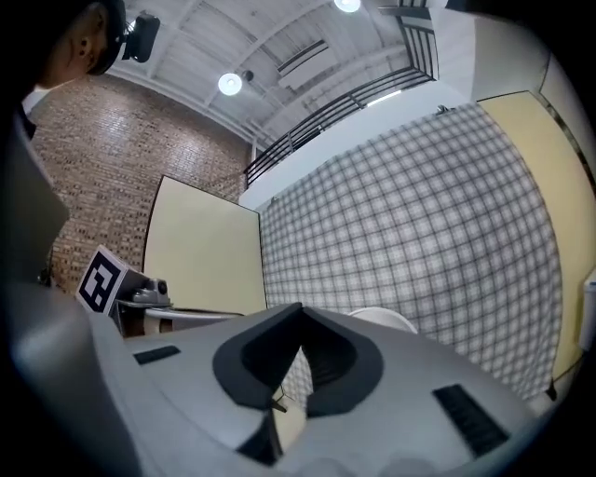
Roughly how far is the lid at [390, 320] from the point at [237, 144] in the actual scene?
a) 4.3 m
b) 40.6 m
c) 19.2 m
d) 9.1 m
a
Roughly how far is the point at [277, 105] from the point at [196, 259] in the actual scene?
a) 6.1 m
b) 3.9 m
b
Roughly how far is the point at [209, 173] from the point at [265, 127] in the actual scene?
a) 1.0 m
b) 2.1 m
b
Roughly how far is the point at [411, 265] from the point at [291, 165] in the actual scene?
a) 0.4 m
b) 4.0 m
c) 1.9 m
d) 0.9 m
c
From this vantage point, how far off is the point at [411, 265]?
a) 0.1 m
b) 0.2 m
c) 1.0 m
d) 0.5 m
d
distance from camera to the lid at [390, 320]?
a) 0.9 m
b) 0.6 m
c) 0.4 m
d) 1.4 m
c
Which one is farther, camera-wise: the point at [237, 144] or the point at [209, 173]?
a) the point at [209, 173]
b) the point at [237, 144]
b
